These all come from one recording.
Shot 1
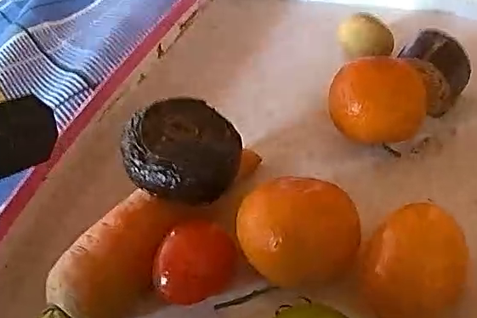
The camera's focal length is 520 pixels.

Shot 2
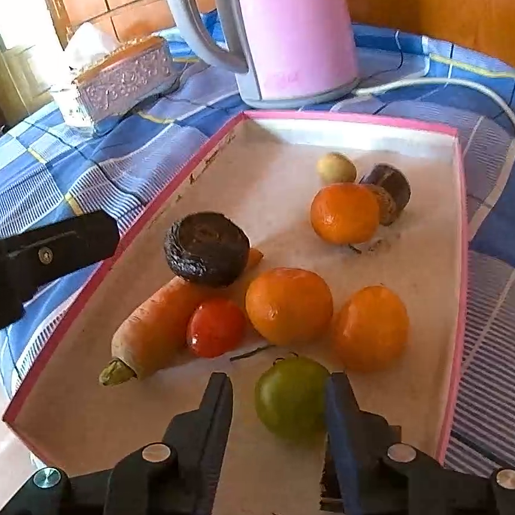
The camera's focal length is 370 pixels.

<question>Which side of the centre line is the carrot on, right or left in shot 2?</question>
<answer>left</answer>
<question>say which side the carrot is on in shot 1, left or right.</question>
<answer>left</answer>
